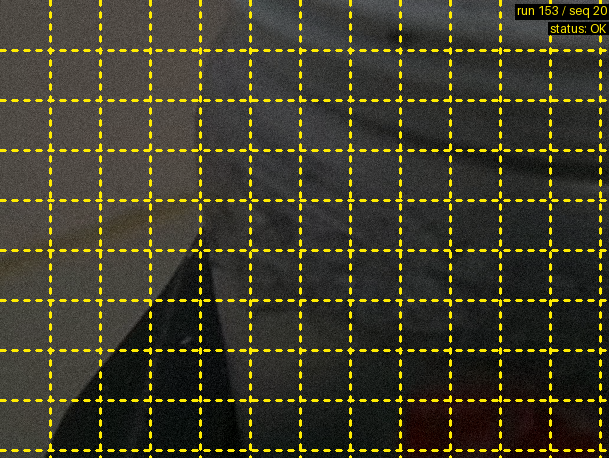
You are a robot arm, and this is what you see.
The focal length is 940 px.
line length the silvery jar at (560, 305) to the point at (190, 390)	0.03 m
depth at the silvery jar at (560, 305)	0.05 m
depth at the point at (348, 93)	0.05 m
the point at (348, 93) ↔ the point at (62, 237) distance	0.16 m
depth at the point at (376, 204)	0.05 m
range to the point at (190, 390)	0.07 m
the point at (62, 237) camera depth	0.20 m
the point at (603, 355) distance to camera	0.05 m
